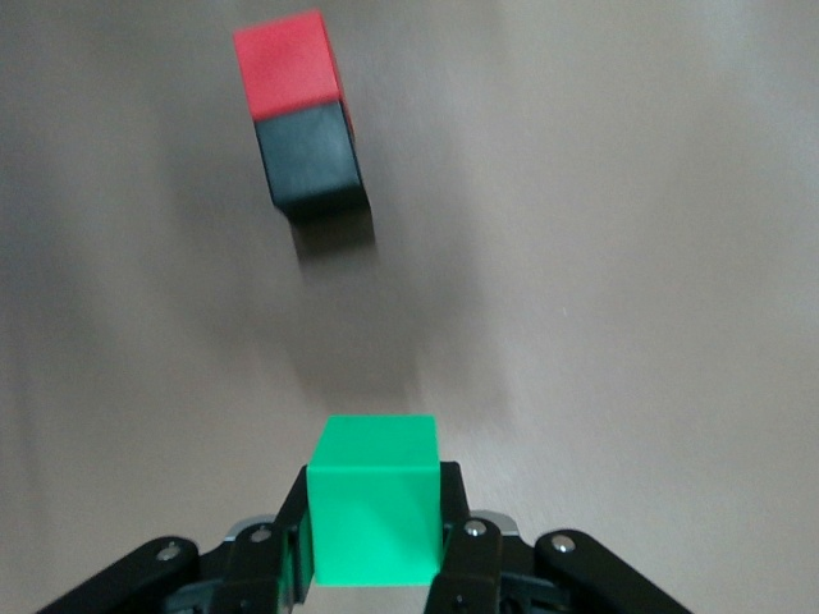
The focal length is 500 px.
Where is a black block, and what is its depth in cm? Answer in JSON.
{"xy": [309, 154], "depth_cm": 18.0}
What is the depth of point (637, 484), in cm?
21.6
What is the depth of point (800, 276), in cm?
21.8
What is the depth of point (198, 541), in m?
0.215
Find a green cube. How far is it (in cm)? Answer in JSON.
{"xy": [374, 470], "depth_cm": 12.4}
